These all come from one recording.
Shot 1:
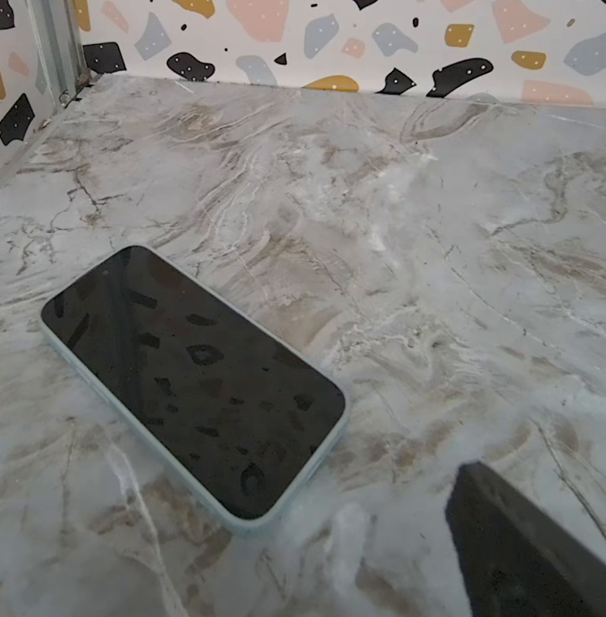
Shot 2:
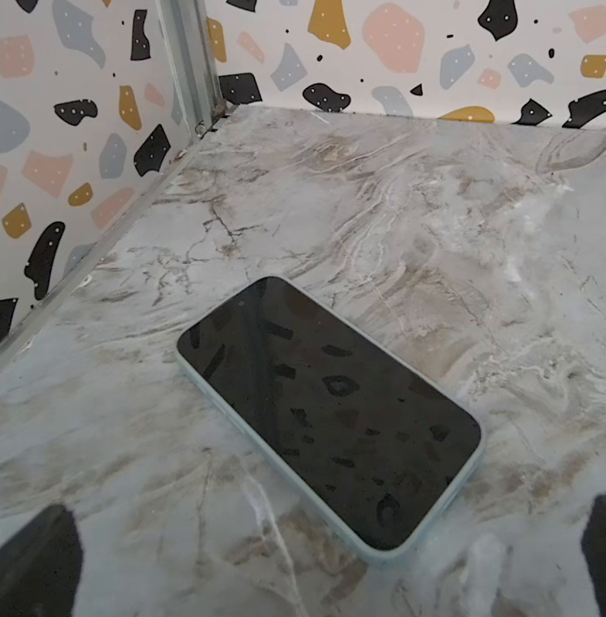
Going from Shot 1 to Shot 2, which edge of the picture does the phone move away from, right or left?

Left.

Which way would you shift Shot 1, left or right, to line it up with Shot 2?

Right.

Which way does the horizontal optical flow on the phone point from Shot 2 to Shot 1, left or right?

Left.

